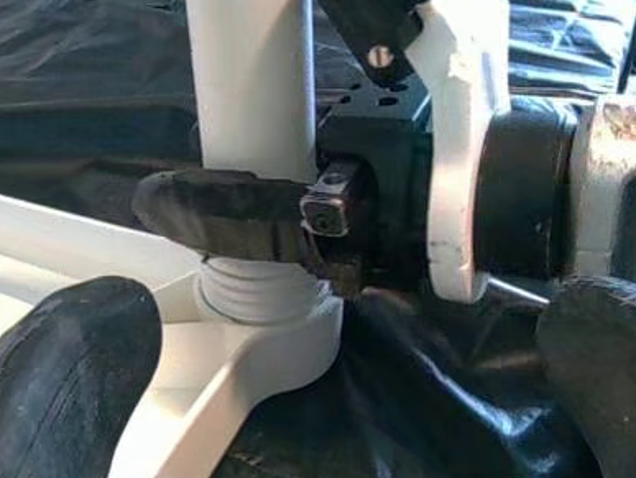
what is distance of the spot at pixel 551,319 to the camera
I need it in cm. Reply in plain English.
=> The z-distance from the camera to the spot at pixel 551,319 is 10.3 cm.
what is distance of the spot at pixel 431,17 to the camera
I need it in cm. Reply in plain English.
=> The z-distance from the camera to the spot at pixel 431,17 is 15.6 cm.
what is distance of the corner socket near 258,319 to the camera
I need it in cm. Reply in plain English.
=> The z-distance from the camera to the corner socket near 258,319 is 21.9 cm.
what is distance of the spot at pixel 257,171 to the camera
I need it in cm. Reply in plain English.
=> The z-distance from the camera to the spot at pixel 257,171 is 19.5 cm.
